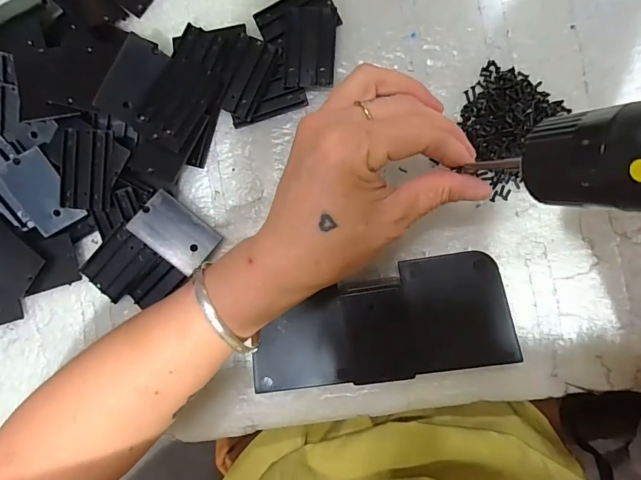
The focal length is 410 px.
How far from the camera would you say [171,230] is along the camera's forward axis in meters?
0.285

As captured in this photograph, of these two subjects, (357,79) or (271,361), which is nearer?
(357,79)

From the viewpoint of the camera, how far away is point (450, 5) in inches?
11.14

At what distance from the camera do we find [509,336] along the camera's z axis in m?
0.250

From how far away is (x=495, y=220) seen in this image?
27.5 cm

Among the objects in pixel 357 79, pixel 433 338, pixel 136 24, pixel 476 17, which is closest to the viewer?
pixel 357 79

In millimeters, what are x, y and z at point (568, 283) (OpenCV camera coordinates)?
(158, 28, 264)

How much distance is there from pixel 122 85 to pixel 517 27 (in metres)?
0.267

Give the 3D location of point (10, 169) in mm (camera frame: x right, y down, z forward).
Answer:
(-216, -49, 288)

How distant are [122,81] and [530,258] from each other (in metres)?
0.295

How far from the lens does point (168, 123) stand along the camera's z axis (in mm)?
275

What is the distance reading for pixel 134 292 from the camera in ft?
0.981

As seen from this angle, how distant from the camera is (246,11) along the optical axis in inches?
11.73

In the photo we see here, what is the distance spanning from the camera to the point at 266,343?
0.271 m

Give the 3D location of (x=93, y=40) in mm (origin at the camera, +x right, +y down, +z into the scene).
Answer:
(-161, -142, 293)

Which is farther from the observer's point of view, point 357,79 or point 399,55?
point 399,55

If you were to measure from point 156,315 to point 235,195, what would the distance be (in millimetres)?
109

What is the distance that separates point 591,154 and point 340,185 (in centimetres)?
9.1

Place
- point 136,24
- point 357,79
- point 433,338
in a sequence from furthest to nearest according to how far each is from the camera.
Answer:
point 136,24 > point 433,338 > point 357,79

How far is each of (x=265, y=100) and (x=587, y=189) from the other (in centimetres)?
21.7

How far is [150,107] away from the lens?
281 millimetres

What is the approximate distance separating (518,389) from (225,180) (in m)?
0.244
